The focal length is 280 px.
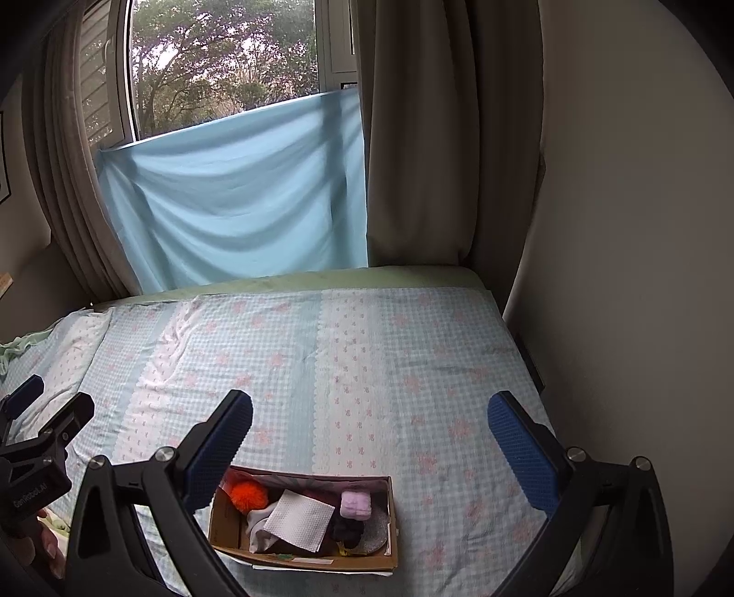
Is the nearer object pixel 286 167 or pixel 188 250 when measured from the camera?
pixel 286 167

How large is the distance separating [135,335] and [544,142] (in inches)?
61.26

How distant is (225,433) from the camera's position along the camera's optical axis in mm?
87

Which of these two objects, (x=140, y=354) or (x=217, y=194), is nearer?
(x=140, y=354)

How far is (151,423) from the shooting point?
0.550 metres

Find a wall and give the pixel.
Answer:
[633, 276]

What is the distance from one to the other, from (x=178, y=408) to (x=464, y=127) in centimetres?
110.2

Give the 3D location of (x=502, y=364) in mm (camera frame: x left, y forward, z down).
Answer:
(-348, 655, 132)

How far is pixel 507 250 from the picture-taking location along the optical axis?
892 millimetres

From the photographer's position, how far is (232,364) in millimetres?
701

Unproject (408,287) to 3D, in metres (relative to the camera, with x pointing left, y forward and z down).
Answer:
(-0.135, 0.899, -0.085)

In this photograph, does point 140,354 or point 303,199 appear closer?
point 140,354

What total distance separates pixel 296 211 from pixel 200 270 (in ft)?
1.879

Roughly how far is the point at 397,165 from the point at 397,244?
28.1cm

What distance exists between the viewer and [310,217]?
3.519 ft

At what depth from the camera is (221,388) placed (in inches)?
25.41

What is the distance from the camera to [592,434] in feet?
1.687

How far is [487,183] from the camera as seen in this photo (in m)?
0.767
